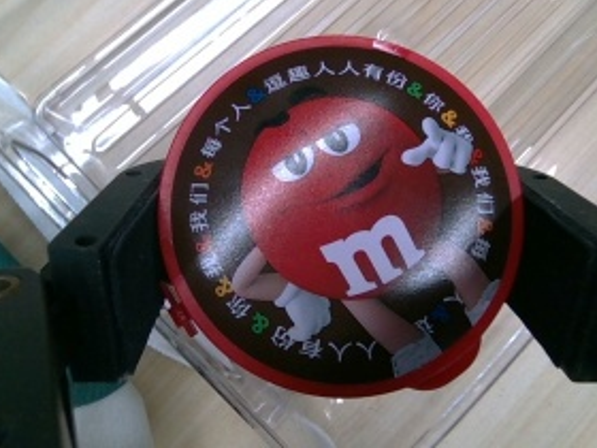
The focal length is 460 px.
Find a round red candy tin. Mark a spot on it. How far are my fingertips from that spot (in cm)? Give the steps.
Where the fingertips would meet: at (340, 222), depth ≈ 11.4 cm
Round red candy tin: at (342, 216), depth ≈ 7.0 cm
Ahead = object depth - fingertip depth = 7.0 - 11.4 = -4.4 cm
Right of the fingertips ≈ -0.3 cm
Down from the fingertips ≈ -0.4 cm
Distance = sqrt(ahead^2 + right^2 + down^2) = sqrt((-4.4)^2 + (-0.3)^2 + (-0.4)^2) = 4.4 cm
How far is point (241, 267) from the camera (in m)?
0.070
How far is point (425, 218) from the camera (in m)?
0.070
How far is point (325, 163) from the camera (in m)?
0.070
